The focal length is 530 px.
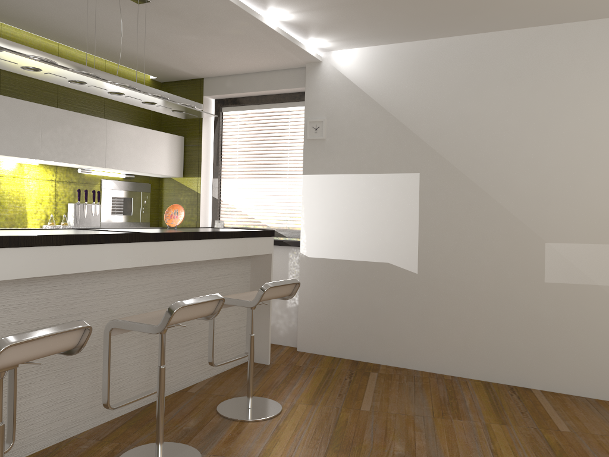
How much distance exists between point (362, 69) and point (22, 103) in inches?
108

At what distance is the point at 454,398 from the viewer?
374cm

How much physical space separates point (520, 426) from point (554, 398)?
0.71m

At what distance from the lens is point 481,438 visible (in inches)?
121

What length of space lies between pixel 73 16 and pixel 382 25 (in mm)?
2300

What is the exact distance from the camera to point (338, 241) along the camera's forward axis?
474 centimetres

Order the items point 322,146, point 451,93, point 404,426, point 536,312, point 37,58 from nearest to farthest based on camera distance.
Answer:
point 37,58 < point 404,426 < point 536,312 < point 451,93 < point 322,146

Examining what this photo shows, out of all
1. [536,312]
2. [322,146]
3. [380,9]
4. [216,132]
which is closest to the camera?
[380,9]

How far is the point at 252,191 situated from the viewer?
18.0 feet

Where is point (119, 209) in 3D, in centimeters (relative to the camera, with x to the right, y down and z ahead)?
(-185, -19, 527)

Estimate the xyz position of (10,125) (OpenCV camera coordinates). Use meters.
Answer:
(-2.16, -0.76, 3.87)

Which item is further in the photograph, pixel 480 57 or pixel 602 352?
pixel 480 57

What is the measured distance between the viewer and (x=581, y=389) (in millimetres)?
3878

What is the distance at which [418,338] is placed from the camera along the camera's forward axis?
4419 millimetres

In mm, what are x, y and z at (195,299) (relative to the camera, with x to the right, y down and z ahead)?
(-518, 335, 2505)

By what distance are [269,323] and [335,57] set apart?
2420 millimetres

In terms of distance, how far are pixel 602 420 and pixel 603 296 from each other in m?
0.89

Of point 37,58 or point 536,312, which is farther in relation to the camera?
point 536,312

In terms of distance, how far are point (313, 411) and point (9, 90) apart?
11.2 feet

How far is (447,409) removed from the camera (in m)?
3.53

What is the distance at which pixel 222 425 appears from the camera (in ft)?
10.3

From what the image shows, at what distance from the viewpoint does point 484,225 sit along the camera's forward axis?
4.17 m

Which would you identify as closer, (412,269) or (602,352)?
(602,352)
